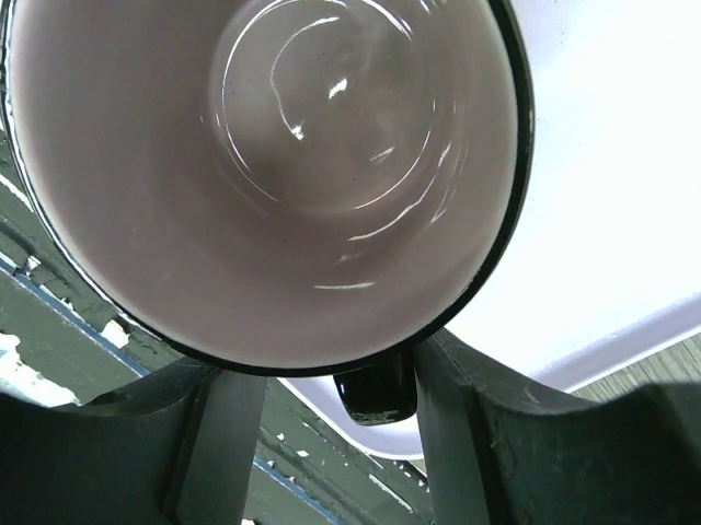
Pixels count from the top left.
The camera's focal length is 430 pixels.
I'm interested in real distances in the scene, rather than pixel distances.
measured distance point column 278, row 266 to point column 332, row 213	34 millimeters.
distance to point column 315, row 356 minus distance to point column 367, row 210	-54 millimeters.
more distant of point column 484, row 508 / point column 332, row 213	Point column 332, row 213.
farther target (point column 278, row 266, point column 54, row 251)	Point column 54, row 251.
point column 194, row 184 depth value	115 millimeters.
